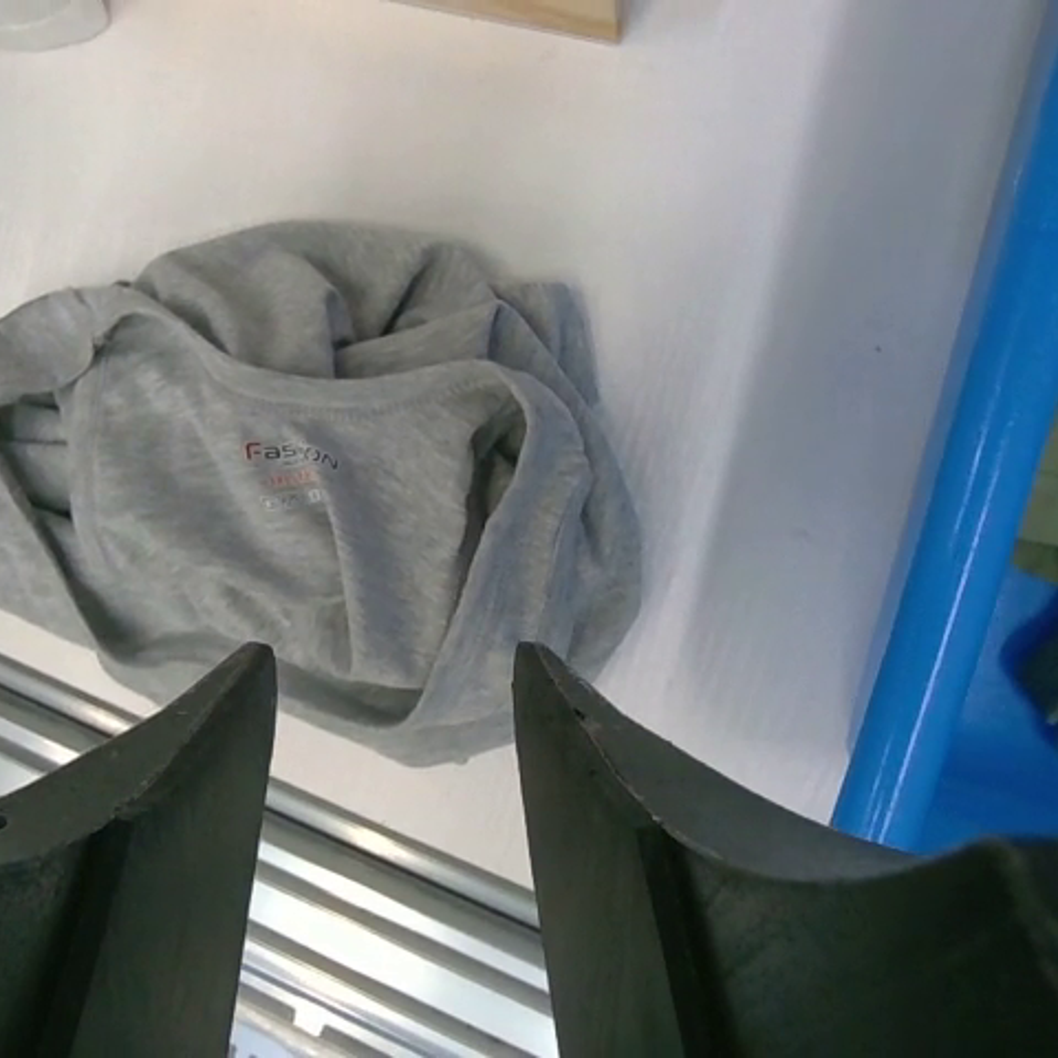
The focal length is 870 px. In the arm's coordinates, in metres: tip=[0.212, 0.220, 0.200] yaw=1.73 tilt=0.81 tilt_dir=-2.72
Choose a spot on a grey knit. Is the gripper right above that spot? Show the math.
Grey knit: pixel (314, 439)
Where the gripper would land: (505, 560)
Offset right in the image: about -0.062 m
Offset up in the image: about 0.038 m
Image right, in the arm's axes = (cos(yaw), sin(yaw)) = (cos(1.73), sin(1.73)) = (-0.159, 0.987)
Image up, in the arm's axes = (-sin(yaw), cos(yaw)) = (-0.987, -0.159)
Move = offset right * image right + offset up * image up = -0.062 * (-0.159, 0.987) + 0.038 * (-0.987, -0.159) = (-0.028, -0.067) m
New position = tip + move = (0.212, 0.220) + (-0.028, -0.067) = (0.184, 0.153) m
Distance to move = sqrt((-0.028)^2 + (-0.067)^2) = 0.073 m
Lined up (within 0.02 m)? 0.073 >= 0.02, so no
